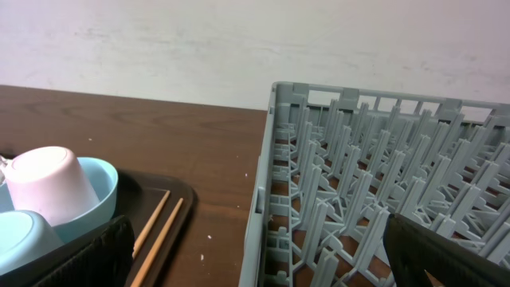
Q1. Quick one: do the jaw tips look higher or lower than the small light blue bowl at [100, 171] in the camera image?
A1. The jaw tips are lower in the camera image.

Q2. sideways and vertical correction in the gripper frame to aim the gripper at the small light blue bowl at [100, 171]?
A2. To center the small light blue bowl at [100, 171] on the tool axis, the gripper moves 18.9 cm to the left and 9.2 cm down.

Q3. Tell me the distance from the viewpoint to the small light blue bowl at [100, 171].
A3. Somewhere near 31.6 cm.

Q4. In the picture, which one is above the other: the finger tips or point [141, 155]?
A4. Point [141, 155] appears above the finger tips in the picture.

